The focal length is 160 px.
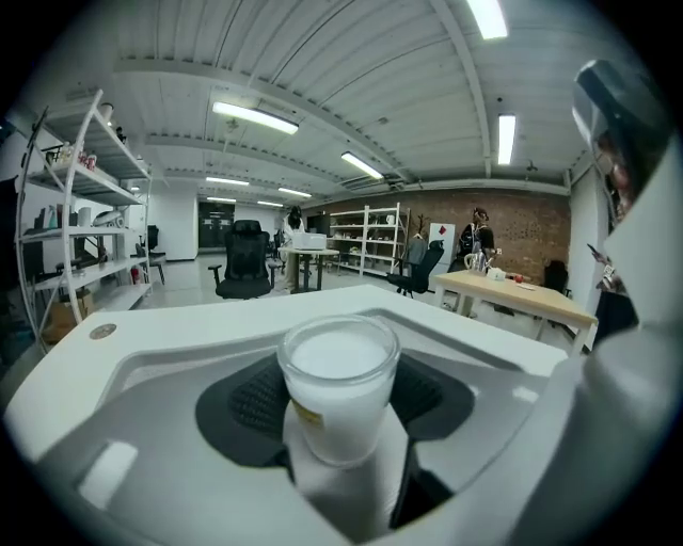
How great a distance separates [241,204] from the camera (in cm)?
403.2

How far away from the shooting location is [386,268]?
136.81 inches

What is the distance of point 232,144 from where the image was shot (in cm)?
188.0

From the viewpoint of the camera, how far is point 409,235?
10.151ft

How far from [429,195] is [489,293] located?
9.488 ft

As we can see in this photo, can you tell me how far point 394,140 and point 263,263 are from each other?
2.287 m

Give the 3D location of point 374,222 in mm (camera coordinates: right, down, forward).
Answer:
(738, -1090, 3460)

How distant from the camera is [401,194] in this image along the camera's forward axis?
10.206 ft

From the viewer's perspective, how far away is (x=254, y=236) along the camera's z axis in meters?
1.237

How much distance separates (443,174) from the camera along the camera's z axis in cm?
243.9

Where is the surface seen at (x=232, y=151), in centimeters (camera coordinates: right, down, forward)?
(-174.6, -191.8, 193.0)

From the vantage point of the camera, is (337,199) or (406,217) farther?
(337,199)

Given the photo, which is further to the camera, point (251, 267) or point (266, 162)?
point (266, 162)

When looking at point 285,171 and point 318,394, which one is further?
point 285,171

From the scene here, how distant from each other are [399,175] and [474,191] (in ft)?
4.483

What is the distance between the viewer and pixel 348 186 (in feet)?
11.558

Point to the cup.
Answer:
(337,383)

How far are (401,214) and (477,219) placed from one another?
74.77 inches
